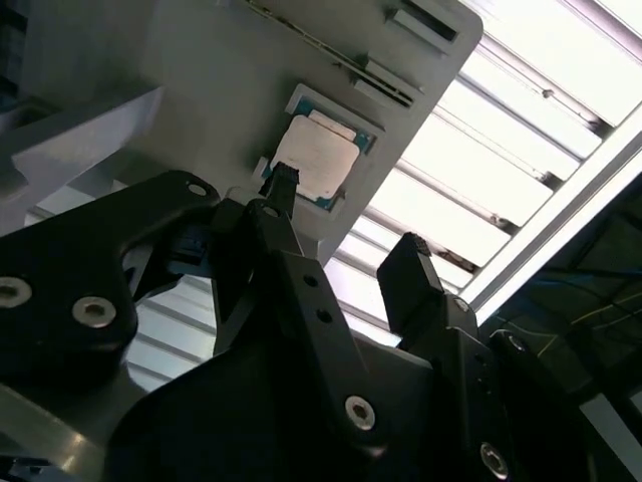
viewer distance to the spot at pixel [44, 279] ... 6.5 cm
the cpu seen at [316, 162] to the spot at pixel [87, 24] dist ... 14.4 cm
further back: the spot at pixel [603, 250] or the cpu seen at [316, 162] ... The spot at pixel [603, 250]
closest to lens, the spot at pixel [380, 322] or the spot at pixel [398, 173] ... The spot at pixel [398, 173]
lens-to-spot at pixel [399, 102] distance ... 20.8 cm
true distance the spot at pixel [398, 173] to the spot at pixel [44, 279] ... 21.9 cm
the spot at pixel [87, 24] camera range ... 21.3 cm
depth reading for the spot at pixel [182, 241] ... 10.2 cm
